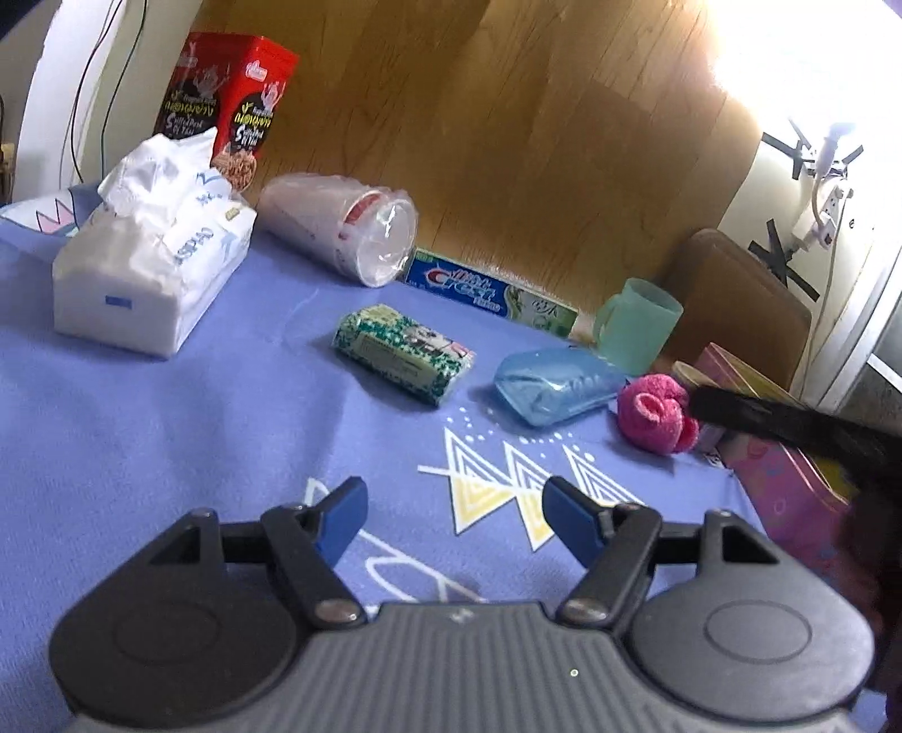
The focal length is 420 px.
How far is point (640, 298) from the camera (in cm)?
44.1
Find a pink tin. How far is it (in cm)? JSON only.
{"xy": [790, 484], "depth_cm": 26.1}
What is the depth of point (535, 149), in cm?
43.9
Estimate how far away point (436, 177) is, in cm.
45.4
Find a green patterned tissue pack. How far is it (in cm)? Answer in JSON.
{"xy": [403, 352], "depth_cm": 23.4}
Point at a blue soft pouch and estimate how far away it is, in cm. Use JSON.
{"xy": [556, 384], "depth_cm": 27.4}
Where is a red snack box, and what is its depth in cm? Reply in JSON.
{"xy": [231, 130], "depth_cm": 25.7}
